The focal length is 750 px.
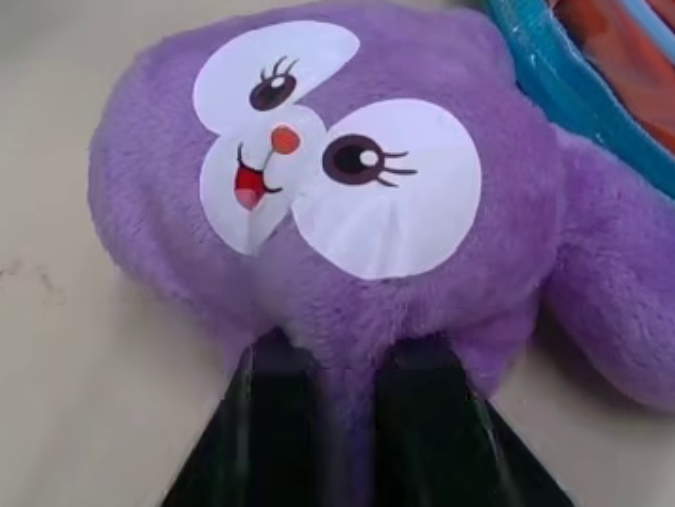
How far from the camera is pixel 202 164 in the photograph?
0.372 ft

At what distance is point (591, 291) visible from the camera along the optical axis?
0.111 metres

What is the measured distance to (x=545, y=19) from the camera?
14.2cm

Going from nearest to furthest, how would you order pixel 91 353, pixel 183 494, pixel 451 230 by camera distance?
pixel 183 494 → pixel 451 230 → pixel 91 353

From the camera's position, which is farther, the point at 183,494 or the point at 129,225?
the point at 129,225

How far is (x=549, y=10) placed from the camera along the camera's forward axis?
14.2cm

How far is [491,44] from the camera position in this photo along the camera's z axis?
4.89 inches

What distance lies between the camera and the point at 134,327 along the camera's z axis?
0.508 ft

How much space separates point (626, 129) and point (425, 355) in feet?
0.222

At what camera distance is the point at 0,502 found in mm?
132

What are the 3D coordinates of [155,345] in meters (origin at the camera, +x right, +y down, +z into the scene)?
(-0.038, 0.019, 0.150)

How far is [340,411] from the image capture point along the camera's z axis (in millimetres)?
88

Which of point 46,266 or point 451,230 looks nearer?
point 451,230

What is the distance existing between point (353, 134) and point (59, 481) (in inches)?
3.33

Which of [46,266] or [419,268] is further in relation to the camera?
[46,266]

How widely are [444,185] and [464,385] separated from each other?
0.030 m

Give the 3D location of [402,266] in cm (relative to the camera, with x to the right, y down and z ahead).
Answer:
(0.8, 0.2, 9.1)

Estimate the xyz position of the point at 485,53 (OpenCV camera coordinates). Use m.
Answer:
(0.023, -0.032, 0.121)

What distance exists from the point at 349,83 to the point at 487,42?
28mm

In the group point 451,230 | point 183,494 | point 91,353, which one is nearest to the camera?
point 183,494

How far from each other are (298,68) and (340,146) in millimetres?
18

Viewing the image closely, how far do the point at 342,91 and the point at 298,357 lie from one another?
0.150 feet

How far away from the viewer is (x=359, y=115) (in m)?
0.107
